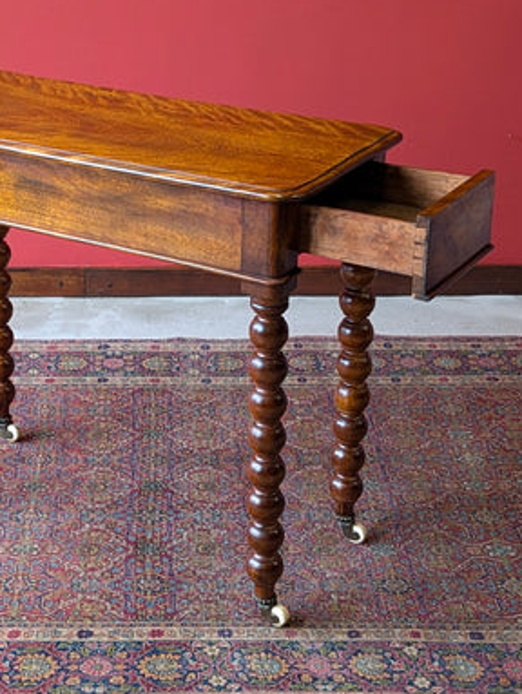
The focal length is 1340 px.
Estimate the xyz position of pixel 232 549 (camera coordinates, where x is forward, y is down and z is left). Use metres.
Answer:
(2.81, 0.42, 0.06)

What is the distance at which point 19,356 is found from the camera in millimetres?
3647

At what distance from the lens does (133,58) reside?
3873 mm

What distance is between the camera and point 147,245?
92.6 inches

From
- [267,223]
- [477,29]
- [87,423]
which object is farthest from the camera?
[477,29]

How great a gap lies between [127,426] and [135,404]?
0.12m

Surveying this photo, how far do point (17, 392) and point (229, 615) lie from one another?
1.10 m

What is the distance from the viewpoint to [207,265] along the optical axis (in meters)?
2.30

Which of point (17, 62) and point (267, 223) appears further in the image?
point (17, 62)

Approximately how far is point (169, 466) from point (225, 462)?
0.13m

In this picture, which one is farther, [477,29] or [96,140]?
[477,29]

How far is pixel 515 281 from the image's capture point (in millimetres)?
4176

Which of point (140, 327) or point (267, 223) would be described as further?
point (140, 327)

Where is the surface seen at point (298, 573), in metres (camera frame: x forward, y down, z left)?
(2.75, 0.45, -0.07)

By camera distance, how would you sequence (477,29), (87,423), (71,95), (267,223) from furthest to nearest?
(477,29) > (87,423) > (71,95) > (267,223)

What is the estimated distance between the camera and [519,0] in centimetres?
389

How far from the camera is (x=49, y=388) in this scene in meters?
3.47

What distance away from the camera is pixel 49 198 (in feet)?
7.95

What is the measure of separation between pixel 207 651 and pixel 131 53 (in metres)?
1.99

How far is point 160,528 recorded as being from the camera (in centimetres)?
288

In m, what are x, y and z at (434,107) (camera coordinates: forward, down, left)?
(3.98, -0.71, -0.51)

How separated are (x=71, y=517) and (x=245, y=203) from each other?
1.00 m

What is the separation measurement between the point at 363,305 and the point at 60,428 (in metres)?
1.01
